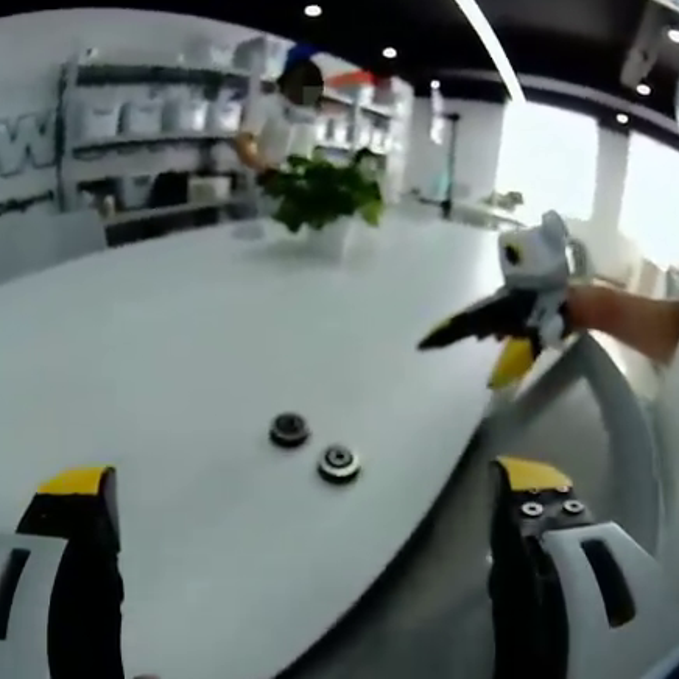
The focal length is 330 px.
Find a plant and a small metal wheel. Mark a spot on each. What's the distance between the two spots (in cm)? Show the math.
Plant: pixel (320, 192), depth ≈ 87.9 cm
Small metal wheel: pixel (340, 464), depth ≈ 30.5 cm
Gap in the image plane ≈ 48.8 cm
Depth gap = 87.9 - 30.5 = 57.4 cm
Distance = √(gap in the image plane² + depth gap²) = √(48.8² + 57.4²) = 75.3 cm
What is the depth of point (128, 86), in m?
1.929
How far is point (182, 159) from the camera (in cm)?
262.5
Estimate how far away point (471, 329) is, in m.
0.311
